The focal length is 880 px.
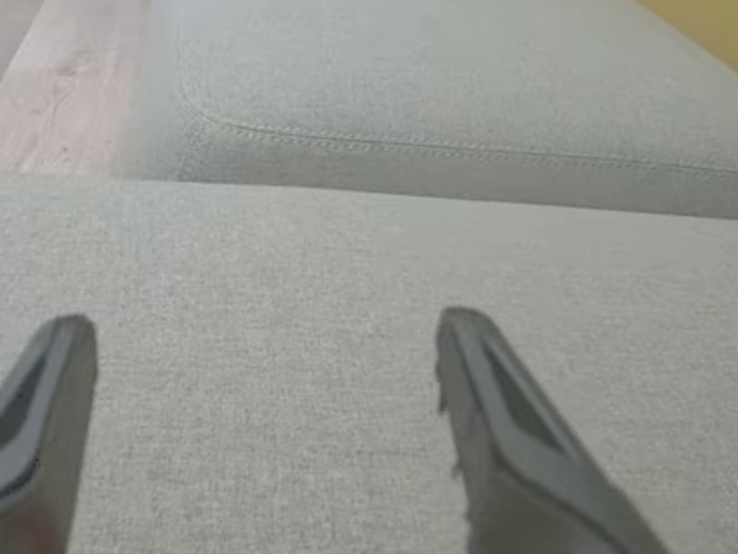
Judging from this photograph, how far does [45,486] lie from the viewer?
0.077m

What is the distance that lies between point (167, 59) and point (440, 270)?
413 millimetres

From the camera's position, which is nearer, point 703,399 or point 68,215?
point 703,399

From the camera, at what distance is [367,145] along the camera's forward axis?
618mm

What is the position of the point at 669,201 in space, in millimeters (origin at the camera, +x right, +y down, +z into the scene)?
(219, -56, 672)

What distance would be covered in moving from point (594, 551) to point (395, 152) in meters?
0.558

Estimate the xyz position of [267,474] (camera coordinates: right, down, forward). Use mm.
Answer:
(-31, 60, 265)

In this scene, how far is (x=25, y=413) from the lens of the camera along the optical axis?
0.082 m

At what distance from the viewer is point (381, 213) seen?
442 mm

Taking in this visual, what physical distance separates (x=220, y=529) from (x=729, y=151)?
1.883 feet

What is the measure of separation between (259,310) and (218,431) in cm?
7.1

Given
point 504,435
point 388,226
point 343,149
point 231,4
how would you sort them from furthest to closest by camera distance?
point 231,4, point 343,149, point 388,226, point 504,435

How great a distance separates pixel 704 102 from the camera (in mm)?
729

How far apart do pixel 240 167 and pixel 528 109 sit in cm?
22.2

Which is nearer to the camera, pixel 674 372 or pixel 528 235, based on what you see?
pixel 674 372

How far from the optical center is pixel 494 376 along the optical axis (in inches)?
3.70

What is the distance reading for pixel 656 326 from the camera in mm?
373

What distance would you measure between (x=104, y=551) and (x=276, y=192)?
0.830 feet

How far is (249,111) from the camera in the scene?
617 millimetres

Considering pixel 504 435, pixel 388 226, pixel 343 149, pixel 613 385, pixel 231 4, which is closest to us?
pixel 504 435

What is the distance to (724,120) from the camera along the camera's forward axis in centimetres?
72.0

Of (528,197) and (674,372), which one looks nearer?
(674,372)

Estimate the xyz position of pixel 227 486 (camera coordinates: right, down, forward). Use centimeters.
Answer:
(-4.2, 6.3, 25.8)
